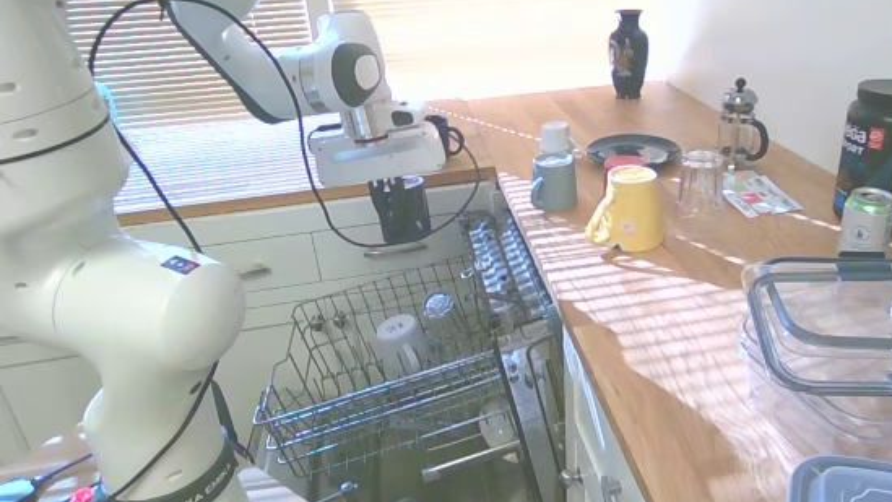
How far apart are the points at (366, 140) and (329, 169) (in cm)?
8.6
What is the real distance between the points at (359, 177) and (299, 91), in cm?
19.8
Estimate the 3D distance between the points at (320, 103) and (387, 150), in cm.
15.9
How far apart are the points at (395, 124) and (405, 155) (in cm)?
5.6
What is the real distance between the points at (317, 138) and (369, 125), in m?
0.107
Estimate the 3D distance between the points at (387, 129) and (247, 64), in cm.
21.1
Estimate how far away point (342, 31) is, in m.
0.874
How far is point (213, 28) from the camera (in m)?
0.703
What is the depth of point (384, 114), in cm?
94.0
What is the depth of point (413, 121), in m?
0.945
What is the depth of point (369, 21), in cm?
92.3
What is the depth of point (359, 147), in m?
0.981
